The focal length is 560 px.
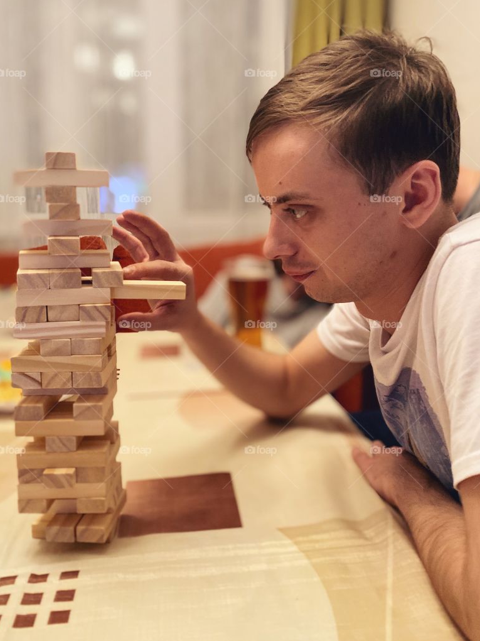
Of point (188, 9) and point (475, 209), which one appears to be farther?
point (188, 9)

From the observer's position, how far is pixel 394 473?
72 centimetres

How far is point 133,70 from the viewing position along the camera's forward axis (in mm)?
2638

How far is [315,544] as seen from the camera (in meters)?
0.65

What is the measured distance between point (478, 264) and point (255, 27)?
6.60 ft

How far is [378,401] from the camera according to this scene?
812 millimetres

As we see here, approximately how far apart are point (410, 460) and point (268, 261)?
93cm

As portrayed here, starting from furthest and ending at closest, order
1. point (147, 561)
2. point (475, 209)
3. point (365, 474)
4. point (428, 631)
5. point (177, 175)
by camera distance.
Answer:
1. point (177, 175)
2. point (475, 209)
3. point (365, 474)
4. point (147, 561)
5. point (428, 631)

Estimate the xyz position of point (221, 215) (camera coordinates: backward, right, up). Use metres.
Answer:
(-2.30, -0.08, 0.44)

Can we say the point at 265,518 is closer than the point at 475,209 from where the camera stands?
Yes

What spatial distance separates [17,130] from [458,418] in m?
2.46

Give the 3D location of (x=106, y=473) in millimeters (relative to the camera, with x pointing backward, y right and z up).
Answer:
(-653, -153, -175)

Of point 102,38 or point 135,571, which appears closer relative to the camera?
point 135,571

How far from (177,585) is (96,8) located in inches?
102

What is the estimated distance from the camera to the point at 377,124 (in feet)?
1.93

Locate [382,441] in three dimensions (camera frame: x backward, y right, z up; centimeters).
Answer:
(-91, 23, -19)

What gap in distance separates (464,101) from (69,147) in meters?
2.11

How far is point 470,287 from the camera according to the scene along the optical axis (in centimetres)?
54

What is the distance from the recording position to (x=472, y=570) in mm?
497

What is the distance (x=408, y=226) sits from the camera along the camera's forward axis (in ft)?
2.07

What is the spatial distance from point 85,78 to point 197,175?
2.26 ft

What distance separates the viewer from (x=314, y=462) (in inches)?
32.3

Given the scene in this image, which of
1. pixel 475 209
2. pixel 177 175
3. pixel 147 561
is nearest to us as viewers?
pixel 147 561
